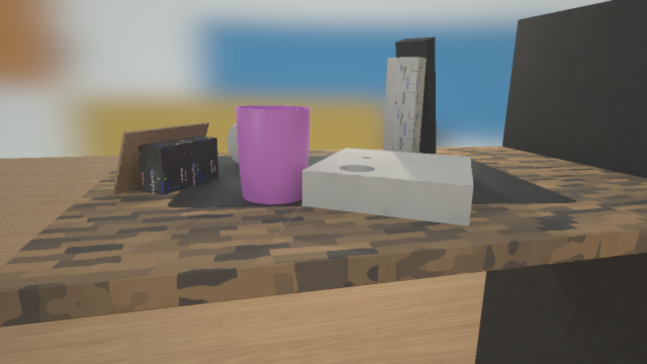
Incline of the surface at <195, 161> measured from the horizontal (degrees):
90 degrees
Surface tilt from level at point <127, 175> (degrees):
69 degrees
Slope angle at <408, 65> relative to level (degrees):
90 degrees
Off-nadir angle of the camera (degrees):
76 degrees
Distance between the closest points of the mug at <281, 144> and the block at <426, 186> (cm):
0.7 centimeters
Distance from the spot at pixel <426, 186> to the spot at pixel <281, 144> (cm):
16.6 centimeters
